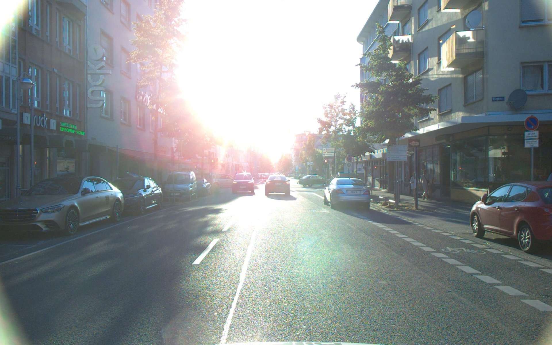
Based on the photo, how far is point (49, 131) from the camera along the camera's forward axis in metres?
20.0

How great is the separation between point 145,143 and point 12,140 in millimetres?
19539

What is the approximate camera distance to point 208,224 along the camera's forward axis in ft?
44.6

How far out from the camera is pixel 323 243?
1004 cm

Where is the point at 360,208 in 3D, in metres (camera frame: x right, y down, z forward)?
(3.73, 1.72, 21.77)

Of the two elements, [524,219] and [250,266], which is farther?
[524,219]

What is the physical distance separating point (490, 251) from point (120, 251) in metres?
7.59

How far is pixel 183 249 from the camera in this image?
31.0 feet

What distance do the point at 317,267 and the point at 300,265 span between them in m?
0.29

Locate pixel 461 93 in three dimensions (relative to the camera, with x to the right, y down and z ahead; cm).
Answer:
(986, -396, 2526)

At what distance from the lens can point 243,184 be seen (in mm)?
39126

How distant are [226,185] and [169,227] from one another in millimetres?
41974

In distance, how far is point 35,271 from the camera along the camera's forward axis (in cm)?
748

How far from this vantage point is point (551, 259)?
353 inches

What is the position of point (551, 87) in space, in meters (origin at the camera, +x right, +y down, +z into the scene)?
(12.55, -3.62, 21.49)

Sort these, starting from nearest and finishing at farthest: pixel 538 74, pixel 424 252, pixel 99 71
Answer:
pixel 424 252 → pixel 99 71 → pixel 538 74

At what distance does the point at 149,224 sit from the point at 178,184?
13.8 metres

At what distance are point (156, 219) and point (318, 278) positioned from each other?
1002cm

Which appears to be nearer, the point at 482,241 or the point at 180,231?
the point at 482,241

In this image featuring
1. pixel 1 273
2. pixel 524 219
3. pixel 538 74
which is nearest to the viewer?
pixel 1 273

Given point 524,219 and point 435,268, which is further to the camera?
point 524,219

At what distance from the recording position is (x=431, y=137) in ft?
98.1

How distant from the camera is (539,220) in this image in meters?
9.57
